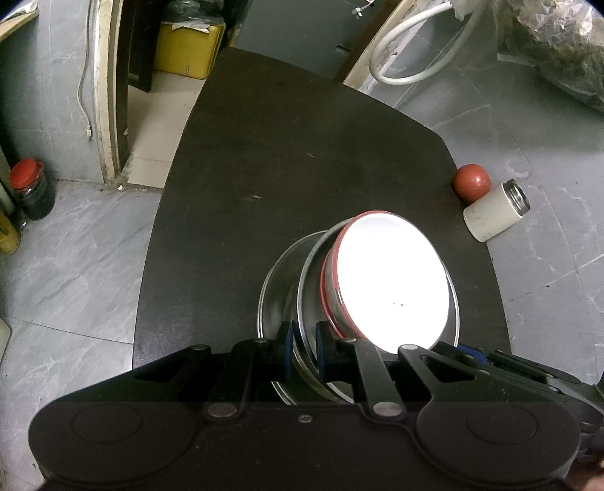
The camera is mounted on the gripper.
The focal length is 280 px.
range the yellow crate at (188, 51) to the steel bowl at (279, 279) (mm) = 1606
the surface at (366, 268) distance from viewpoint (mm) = 148
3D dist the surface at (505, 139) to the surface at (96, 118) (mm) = 1090
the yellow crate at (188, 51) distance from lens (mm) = 1130
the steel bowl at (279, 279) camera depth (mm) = 192
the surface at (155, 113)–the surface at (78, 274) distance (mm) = 868
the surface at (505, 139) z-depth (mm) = 388
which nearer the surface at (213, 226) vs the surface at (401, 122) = surface at (213, 226)
